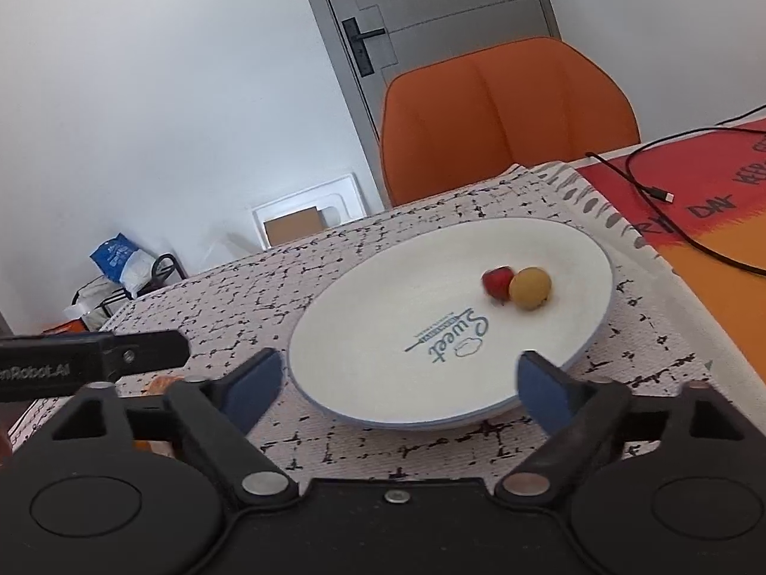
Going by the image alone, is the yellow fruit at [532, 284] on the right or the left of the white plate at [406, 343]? Right.
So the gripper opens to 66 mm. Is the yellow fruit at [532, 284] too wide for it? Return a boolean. False
